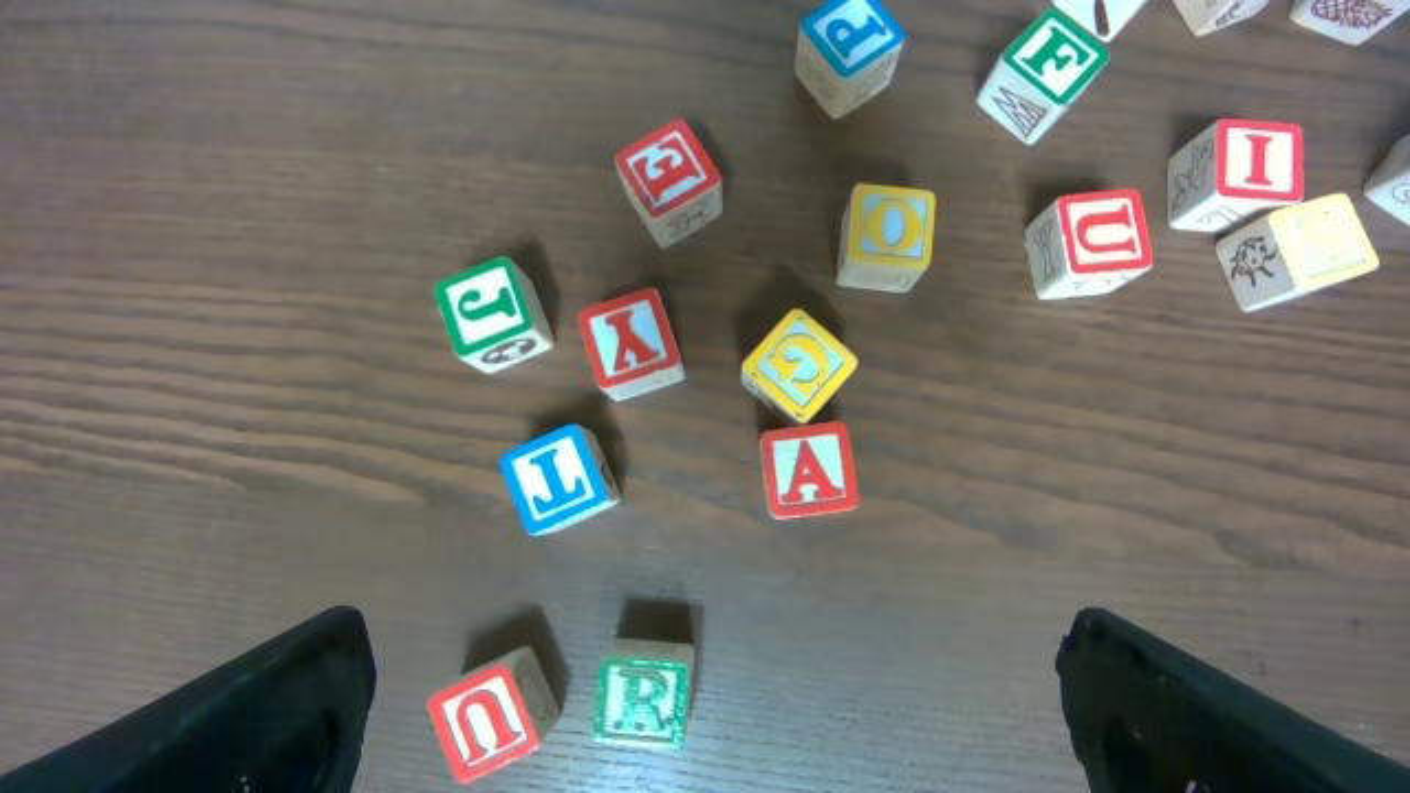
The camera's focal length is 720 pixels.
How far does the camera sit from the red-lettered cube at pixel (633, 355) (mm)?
250 mm.
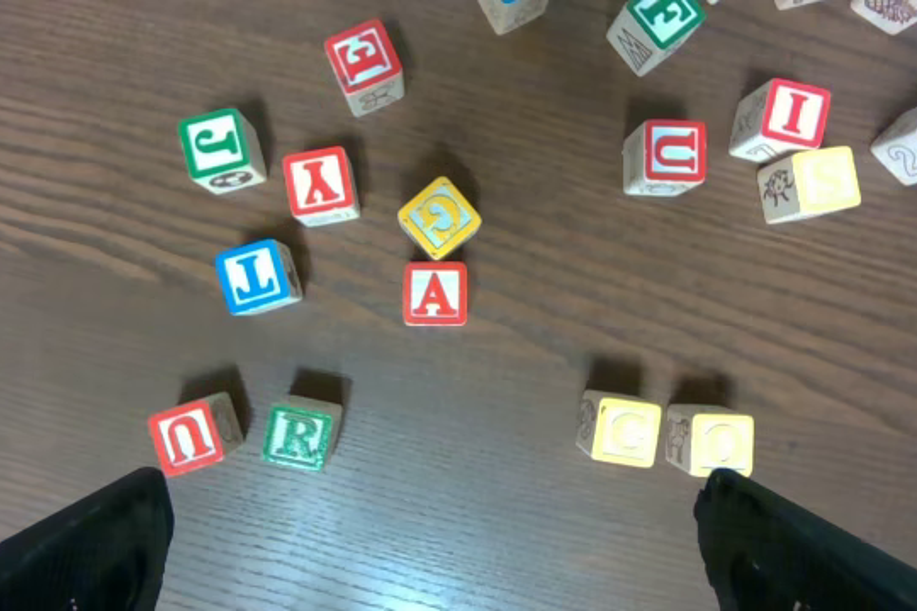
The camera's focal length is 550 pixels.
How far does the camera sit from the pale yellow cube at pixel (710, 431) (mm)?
261 mm.
